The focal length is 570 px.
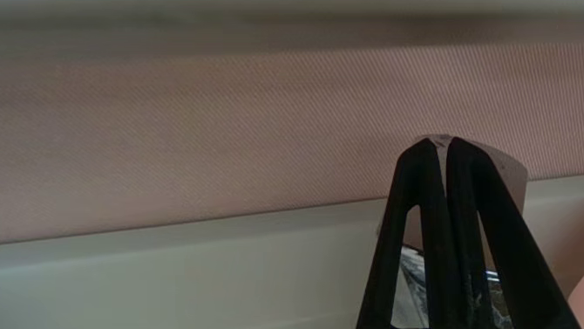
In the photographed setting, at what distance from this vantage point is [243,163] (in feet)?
0.856

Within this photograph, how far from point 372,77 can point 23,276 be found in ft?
0.586

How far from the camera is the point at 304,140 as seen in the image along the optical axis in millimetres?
256

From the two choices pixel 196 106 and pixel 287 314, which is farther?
pixel 287 314

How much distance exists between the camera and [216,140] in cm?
25.1

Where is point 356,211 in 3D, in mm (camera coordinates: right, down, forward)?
(33, 24, 282)

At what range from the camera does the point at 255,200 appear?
275mm

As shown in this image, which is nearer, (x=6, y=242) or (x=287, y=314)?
(x=6, y=242)

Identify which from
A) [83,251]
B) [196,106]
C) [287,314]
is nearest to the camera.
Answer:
[196,106]

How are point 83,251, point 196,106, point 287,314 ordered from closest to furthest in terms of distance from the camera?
1. point 196,106
2. point 83,251
3. point 287,314

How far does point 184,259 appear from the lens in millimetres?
279

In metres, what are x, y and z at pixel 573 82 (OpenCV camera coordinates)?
(0.133, -0.039, 0.249)

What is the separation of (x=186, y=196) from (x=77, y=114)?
5.8cm

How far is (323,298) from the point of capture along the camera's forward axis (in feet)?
1.022

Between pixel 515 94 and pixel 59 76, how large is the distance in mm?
189

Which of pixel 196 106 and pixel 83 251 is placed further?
pixel 83 251

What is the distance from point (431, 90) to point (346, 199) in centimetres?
7.2

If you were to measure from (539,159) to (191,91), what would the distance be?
0.177 m

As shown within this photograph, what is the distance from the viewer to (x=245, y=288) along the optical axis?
296mm

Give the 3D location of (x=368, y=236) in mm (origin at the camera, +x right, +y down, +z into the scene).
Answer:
(39, 36, 283)

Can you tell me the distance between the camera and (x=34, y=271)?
27.2 cm

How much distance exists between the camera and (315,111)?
0.808ft

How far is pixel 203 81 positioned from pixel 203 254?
0.290 ft
